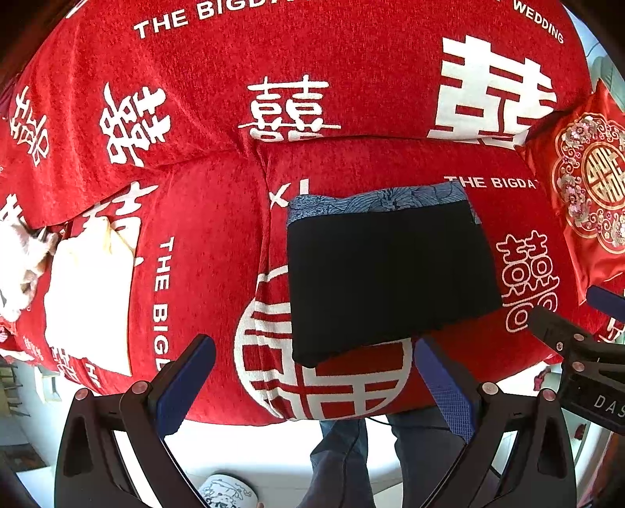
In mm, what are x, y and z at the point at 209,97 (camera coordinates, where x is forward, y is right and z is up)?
(307, -174, 284)

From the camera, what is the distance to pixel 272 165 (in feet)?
1.417

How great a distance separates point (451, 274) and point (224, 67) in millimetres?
452

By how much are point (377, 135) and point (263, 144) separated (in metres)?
0.215

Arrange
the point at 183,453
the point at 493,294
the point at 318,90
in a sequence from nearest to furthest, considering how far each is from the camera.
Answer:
the point at 493,294
the point at 318,90
the point at 183,453

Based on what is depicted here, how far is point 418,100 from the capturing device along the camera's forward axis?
31.4 cm

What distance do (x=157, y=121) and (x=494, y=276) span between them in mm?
574

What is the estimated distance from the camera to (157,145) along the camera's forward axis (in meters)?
0.346

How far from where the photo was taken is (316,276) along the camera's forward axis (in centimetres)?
26.2

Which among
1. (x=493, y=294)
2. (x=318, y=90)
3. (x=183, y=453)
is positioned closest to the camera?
(x=493, y=294)

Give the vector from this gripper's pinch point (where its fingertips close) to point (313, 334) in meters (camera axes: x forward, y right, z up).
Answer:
(0.122, 0.001, -0.039)

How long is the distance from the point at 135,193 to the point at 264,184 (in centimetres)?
33.4

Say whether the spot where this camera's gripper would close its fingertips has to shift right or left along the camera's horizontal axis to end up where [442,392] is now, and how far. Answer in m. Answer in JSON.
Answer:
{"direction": "right", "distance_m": 0.055}

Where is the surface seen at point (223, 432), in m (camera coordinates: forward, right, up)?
(0.837, -0.399, -0.747)

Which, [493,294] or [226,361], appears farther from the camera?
[226,361]

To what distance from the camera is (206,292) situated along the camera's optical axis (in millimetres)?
345

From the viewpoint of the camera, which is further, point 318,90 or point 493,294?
point 318,90

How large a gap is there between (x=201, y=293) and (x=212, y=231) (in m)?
0.108

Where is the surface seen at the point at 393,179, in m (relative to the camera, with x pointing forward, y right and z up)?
(0.371, 0.135, 0.144)

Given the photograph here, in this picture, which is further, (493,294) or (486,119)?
(486,119)

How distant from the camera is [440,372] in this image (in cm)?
8.4

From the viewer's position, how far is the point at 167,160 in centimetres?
38.8

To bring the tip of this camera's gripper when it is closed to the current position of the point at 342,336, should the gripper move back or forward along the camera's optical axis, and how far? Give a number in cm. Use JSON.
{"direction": "forward", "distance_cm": 11.5}

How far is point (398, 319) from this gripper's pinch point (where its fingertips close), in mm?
145

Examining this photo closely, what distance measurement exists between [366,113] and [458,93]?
188 mm

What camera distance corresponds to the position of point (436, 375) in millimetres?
87

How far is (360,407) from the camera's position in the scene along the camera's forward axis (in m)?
0.305
